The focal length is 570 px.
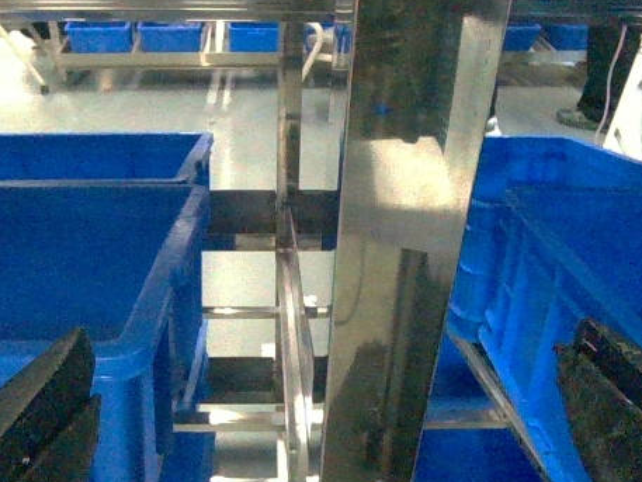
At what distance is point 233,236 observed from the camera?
0.975m

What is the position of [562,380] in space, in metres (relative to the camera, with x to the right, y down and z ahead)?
(0.043, 0.025, 0.106)

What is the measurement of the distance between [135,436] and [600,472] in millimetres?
300

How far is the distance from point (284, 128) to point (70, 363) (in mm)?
858

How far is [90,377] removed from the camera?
0.324ft

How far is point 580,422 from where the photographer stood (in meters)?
0.102

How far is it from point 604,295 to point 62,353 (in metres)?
0.381

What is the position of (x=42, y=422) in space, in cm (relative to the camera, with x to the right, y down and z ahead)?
(-4.0, 2.6, 7.9)

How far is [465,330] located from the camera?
2.099ft

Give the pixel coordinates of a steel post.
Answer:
(410, 222)

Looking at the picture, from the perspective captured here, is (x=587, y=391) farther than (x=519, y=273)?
No

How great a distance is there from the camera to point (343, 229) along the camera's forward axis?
168 millimetres

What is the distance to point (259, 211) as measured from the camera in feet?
3.247

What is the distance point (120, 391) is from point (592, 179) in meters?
0.852

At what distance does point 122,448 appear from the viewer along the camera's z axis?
0.329m

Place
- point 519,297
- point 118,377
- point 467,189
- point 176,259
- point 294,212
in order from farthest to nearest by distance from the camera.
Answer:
point 294,212 > point 519,297 > point 176,259 > point 118,377 > point 467,189

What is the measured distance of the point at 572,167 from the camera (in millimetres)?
992

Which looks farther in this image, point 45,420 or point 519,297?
point 519,297
